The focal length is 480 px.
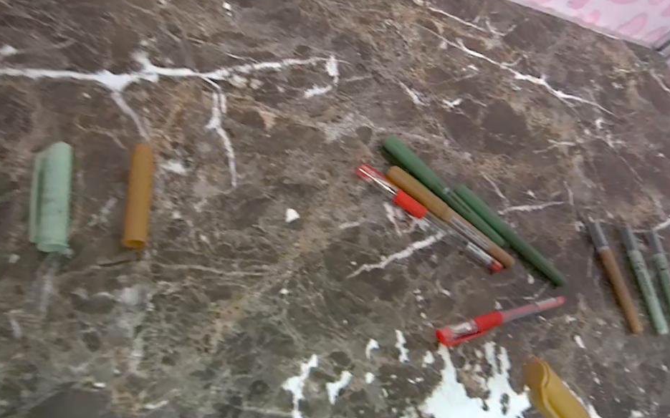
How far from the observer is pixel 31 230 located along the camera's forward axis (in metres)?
0.27

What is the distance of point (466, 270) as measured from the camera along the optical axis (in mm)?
400

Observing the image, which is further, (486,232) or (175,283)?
(486,232)

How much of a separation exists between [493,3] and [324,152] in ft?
1.17

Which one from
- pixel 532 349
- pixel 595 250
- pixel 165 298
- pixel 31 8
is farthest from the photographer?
pixel 595 250

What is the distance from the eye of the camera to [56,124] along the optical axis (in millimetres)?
303

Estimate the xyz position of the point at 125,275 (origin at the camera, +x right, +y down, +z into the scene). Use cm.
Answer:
(-11.6, 3.4, 28.9)

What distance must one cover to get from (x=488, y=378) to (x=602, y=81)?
47.1 centimetres

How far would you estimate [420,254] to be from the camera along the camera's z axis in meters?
0.39

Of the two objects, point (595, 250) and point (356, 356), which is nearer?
point (356, 356)

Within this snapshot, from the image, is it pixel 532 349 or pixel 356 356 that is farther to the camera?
pixel 532 349

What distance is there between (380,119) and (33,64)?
251mm

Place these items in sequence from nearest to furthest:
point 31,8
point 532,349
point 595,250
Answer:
point 31,8, point 532,349, point 595,250

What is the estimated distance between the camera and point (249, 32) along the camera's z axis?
39.3cm

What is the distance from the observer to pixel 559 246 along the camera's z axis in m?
0.47

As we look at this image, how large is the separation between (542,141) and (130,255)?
42.7 cm

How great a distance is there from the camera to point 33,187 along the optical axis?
0.921 ft

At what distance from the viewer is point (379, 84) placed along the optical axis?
437 mm

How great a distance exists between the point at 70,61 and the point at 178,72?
65 mm

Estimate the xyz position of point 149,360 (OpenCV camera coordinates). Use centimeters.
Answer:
(-9.9, 7.6, 27.9)

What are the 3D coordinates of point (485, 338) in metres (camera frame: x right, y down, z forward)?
(0.121, 0.096, 0.382)

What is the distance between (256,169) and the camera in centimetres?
35.0

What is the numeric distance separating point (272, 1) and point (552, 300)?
0.35 metres
